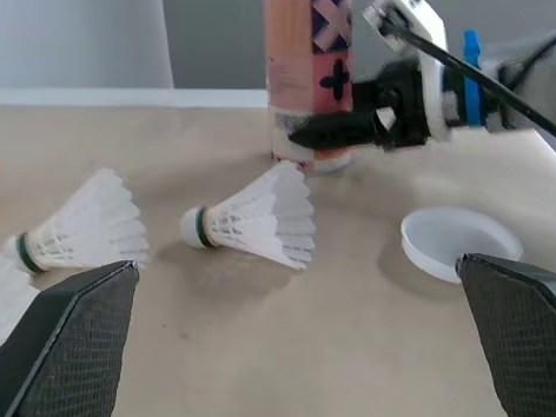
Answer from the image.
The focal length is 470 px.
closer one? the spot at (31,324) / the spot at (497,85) spot at (31,324)
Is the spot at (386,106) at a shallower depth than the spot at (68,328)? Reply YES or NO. NO
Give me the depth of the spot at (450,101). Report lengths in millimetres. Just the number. 329
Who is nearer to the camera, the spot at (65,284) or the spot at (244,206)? spot at (65,284)
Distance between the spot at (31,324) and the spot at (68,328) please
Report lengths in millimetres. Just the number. 6
